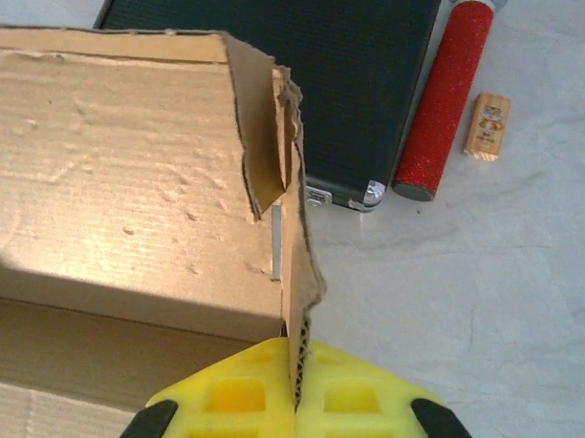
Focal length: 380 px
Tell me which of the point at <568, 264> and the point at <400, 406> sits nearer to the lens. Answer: point at <400, 406>
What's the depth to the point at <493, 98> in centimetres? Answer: 35.1
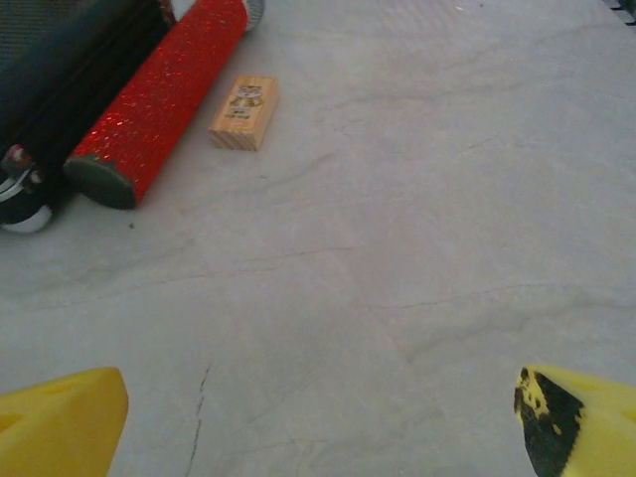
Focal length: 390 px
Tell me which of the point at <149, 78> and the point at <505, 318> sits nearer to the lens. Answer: point at <505, 318>
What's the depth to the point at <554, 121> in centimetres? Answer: 24.4
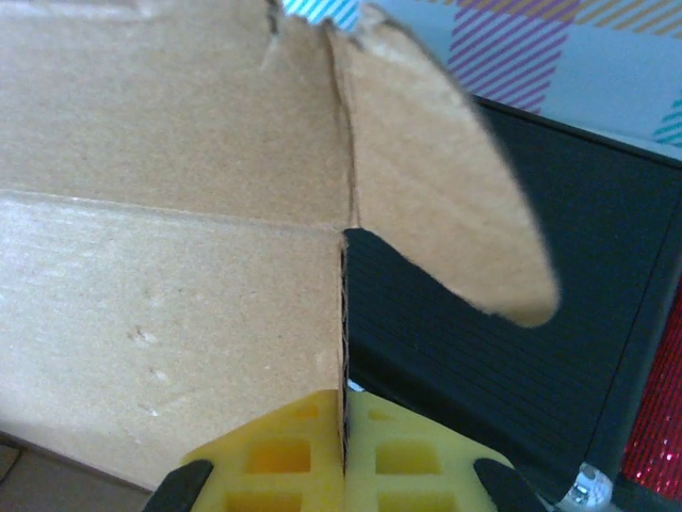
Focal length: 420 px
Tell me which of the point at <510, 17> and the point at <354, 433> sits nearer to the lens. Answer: point at <354, 433>
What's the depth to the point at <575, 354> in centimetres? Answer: 17.5
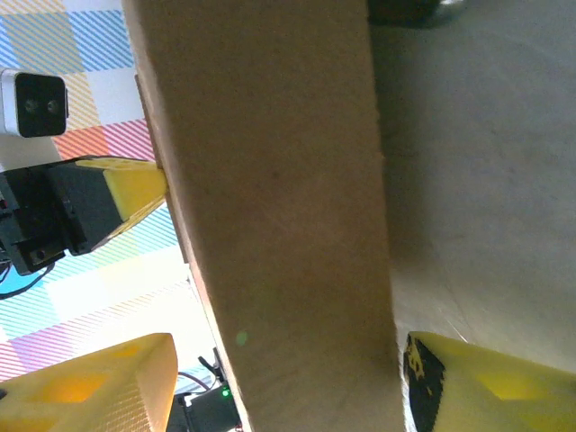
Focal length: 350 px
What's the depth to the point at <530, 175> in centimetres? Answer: 6.4
